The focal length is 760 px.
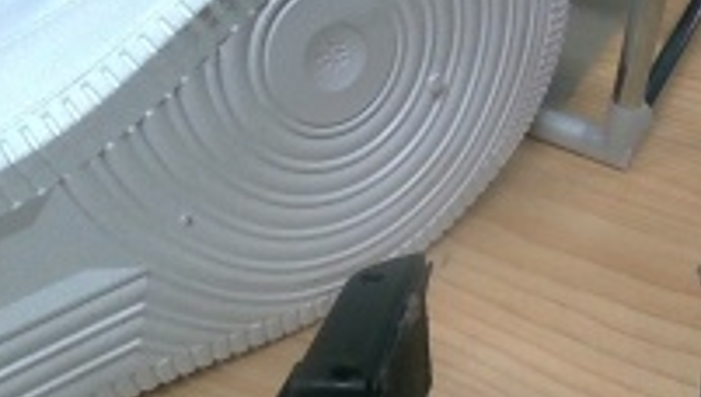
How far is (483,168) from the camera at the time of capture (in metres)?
0.24

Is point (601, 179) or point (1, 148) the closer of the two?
point (1, 148)

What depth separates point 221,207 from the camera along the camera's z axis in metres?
0.18

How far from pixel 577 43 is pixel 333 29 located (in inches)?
6.22

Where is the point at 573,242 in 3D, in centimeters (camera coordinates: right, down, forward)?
(7.1, 1.4, 23.5)

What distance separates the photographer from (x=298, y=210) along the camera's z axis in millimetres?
196

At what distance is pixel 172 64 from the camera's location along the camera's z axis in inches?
6.24

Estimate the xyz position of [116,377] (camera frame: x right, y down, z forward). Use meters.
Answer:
(-0.057, 0.045, 0.197)

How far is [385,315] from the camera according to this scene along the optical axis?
0.290 feet

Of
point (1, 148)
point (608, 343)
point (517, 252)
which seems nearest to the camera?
point (1, 148)

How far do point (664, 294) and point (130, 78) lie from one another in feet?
0.51

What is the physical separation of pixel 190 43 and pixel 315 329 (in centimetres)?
9.6

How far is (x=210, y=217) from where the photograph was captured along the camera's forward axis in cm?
18.2

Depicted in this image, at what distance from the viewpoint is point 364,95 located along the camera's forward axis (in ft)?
0.62

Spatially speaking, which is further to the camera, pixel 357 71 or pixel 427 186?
pixel 427 186

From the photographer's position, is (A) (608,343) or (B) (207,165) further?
(A) (608,343)

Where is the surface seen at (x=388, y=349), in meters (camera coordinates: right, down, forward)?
(0.004, 0.016, 0.080)

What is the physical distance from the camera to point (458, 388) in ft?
0.67

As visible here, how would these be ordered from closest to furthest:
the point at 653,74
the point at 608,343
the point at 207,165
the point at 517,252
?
the point at 207,165, the point at 608,343, the point at 517,252, the point at 653,74

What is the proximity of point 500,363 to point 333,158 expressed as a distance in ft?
0.24

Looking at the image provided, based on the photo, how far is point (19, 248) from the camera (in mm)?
163

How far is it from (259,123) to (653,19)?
0.410 feet

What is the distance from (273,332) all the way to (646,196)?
0.13 metres
